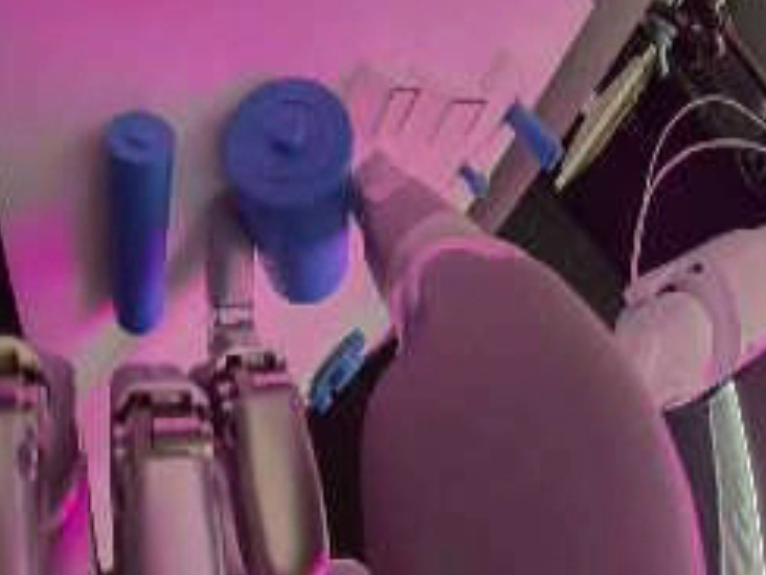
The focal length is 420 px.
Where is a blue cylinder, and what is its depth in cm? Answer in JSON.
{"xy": [142, 149], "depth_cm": 7.5}
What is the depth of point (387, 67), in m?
0.139
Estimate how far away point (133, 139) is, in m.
0.075
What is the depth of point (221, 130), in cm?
10.6
